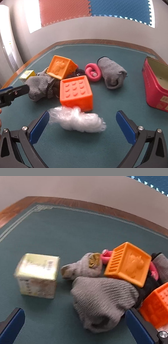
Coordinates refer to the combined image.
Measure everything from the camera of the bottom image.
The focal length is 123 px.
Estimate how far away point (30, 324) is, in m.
0.15
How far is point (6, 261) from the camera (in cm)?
21.4
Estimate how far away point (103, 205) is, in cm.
62.2
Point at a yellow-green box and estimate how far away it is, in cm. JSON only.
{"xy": [38, 275], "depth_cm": 14.7}
